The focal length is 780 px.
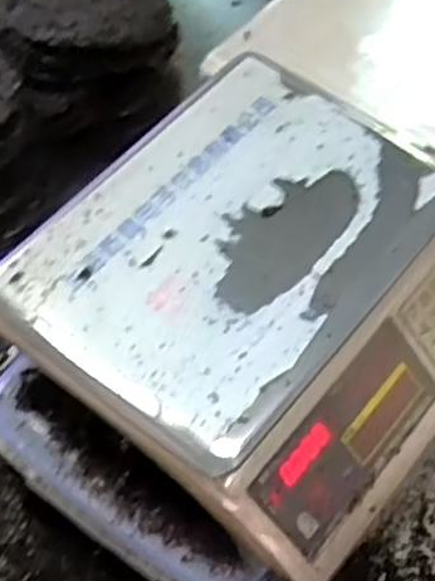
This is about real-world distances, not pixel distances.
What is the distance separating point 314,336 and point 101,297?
15.5cm

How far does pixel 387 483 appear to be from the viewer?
0.59m

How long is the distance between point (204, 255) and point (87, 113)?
1.483 ft

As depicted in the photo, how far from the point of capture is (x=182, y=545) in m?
0.58

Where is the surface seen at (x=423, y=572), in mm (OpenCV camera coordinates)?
(203, 278, 743)

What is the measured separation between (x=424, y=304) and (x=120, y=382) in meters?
0.25

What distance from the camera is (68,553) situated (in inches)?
27.79

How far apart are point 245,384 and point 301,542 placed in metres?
0.12

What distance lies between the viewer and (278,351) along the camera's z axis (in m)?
0.55

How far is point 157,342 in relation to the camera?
549 millimetres

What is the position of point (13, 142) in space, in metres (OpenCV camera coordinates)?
(-0.213, -0.151, 0.844)

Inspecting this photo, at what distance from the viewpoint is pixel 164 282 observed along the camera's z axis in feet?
1.89

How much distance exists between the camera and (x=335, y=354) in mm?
560

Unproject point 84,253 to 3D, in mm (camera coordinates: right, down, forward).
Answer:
(-98, -26, 590)

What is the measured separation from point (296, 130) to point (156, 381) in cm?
25.1

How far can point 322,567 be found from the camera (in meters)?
0.55

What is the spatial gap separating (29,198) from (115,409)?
481 millimetres

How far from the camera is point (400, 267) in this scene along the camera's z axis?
602 millimetres
